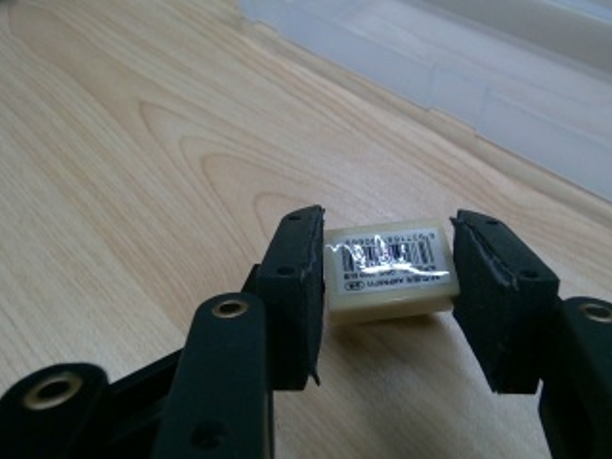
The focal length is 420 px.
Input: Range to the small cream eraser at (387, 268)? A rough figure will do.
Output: 0.09 meters from the camera.
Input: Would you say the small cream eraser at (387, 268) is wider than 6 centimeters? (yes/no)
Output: no
